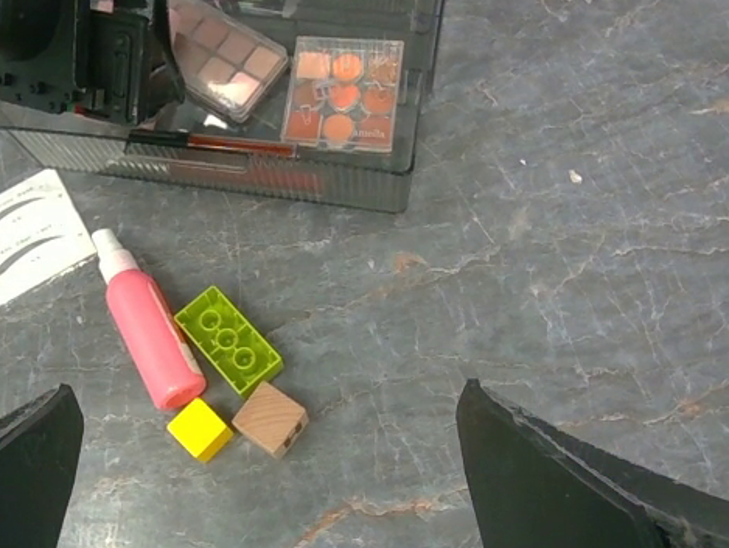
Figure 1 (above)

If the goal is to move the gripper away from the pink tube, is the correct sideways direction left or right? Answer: right
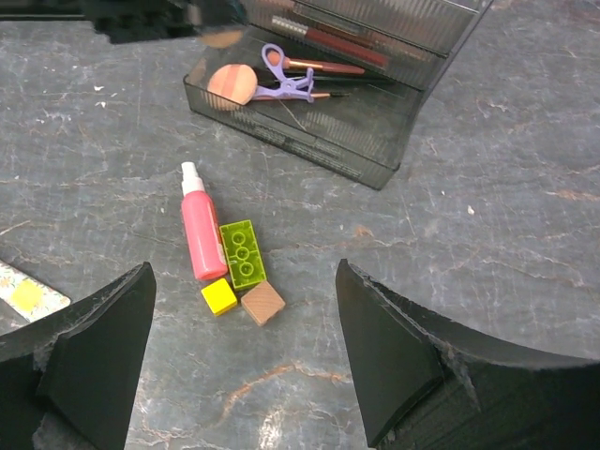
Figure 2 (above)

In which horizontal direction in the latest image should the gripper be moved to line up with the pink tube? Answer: left
